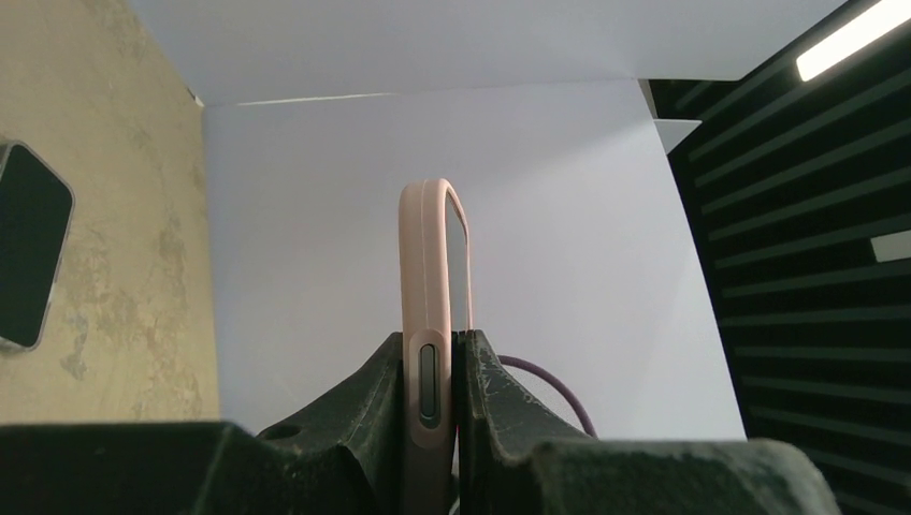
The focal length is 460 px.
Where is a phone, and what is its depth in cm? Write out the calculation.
Position in the image: (35, 195)
Edges: (37, 156), (37, 344)
Apparent span = 344 - 156 = 188 px
Physical span ≈ 14.8 cm
Distance = focal length * physical span / apparent span = 460 * 14.8 / 188 = 36.2 cm
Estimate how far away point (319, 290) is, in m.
0.81
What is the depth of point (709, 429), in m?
0.86
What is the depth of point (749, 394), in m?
2.47
